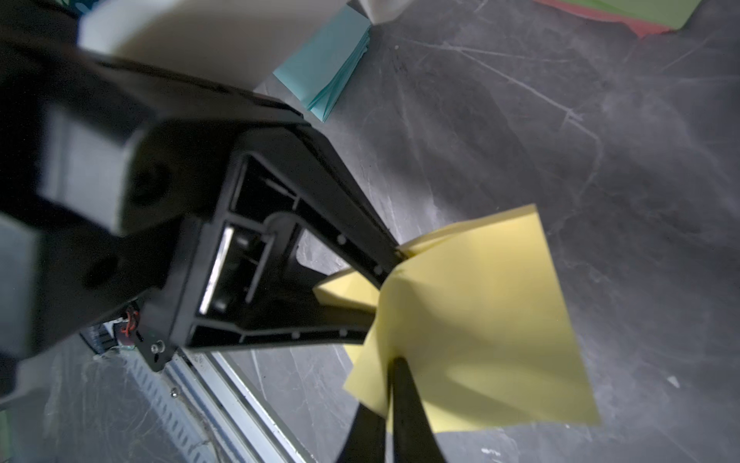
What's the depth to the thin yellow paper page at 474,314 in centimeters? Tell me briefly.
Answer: Roughly 8.6 cm from the viewpoint.
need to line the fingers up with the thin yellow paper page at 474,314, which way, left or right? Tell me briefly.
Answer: Right, as far as I can tell.
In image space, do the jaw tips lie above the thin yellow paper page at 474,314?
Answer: No.
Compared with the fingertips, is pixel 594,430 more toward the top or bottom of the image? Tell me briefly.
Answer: Pixel 594,430 is nearer the bottom of the image than the fingertips.
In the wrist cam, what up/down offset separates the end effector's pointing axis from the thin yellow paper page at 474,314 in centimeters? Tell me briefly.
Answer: Looks like 2.5 cm up.
